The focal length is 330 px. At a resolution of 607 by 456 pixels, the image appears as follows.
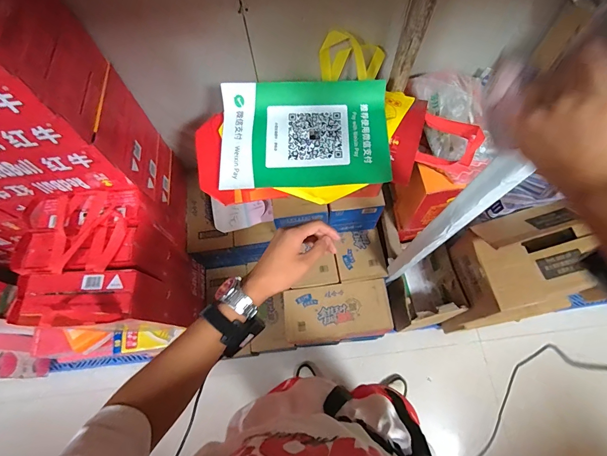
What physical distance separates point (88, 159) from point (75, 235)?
20.5 cm

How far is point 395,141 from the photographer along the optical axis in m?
0.841

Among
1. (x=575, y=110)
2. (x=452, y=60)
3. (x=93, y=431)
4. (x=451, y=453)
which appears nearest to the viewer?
(x=575, y=110)

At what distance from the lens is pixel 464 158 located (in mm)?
839

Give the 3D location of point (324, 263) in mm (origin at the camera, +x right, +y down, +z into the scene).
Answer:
(74, 125, 1183)

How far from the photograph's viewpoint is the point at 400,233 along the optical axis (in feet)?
3.796

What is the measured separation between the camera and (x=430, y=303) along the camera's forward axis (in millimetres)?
1279

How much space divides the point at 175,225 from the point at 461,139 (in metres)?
0.905

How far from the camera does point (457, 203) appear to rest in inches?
23.92

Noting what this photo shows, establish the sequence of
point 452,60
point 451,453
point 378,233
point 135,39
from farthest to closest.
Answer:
point 451,453 → point 378,233 → point 452,60 → point 135,39

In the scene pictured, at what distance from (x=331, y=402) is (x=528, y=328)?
1.364m

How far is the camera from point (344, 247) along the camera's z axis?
1.218 meters

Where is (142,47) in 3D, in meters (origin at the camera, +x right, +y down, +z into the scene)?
(-0.436, -0.491, 0.916)

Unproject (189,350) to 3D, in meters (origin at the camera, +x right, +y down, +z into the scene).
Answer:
(-0.144, 0.154, 0.426)

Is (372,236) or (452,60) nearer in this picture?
(452,60)

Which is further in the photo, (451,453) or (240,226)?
(451,453)

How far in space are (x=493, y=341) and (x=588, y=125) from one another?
1.503m

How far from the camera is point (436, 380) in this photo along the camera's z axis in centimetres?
155.2

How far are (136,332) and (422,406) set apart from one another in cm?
128.2

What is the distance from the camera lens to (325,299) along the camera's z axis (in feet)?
3.778

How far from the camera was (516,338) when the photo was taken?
1498 millimetres

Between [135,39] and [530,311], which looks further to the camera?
[530,311]

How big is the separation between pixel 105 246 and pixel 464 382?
157.4 cm
